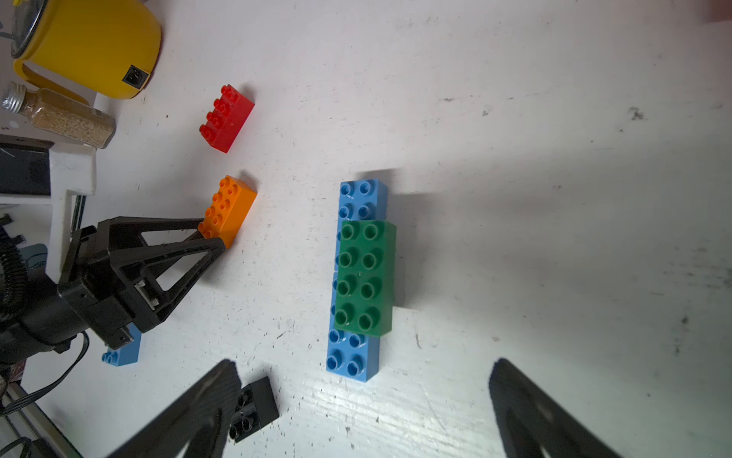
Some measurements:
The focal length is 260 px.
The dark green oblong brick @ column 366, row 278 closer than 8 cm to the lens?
no
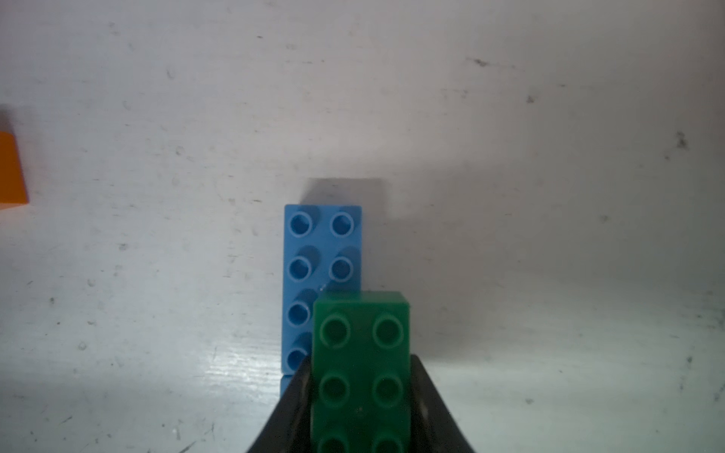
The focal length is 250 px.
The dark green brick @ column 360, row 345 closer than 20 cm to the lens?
yes
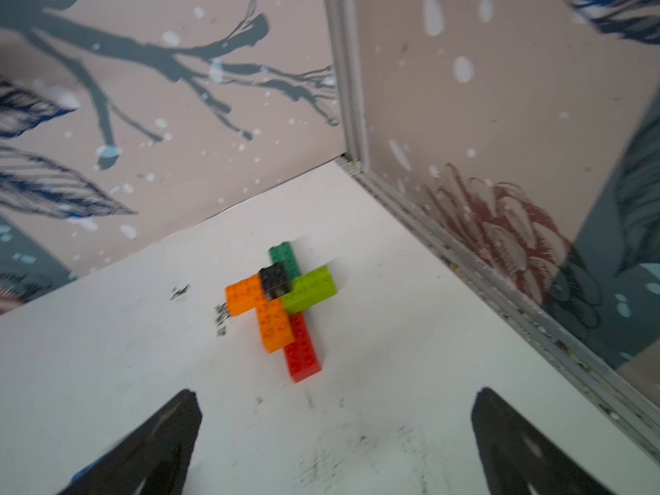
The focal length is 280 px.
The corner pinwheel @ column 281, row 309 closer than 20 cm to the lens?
no
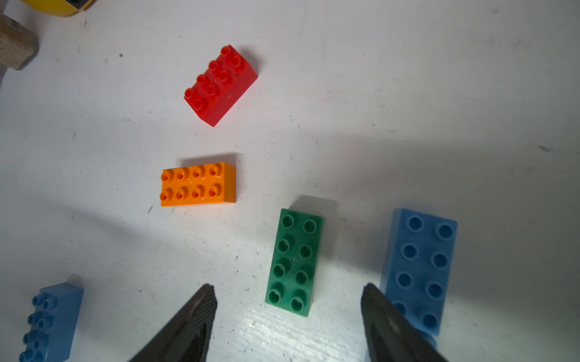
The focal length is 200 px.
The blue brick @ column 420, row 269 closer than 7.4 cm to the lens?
no
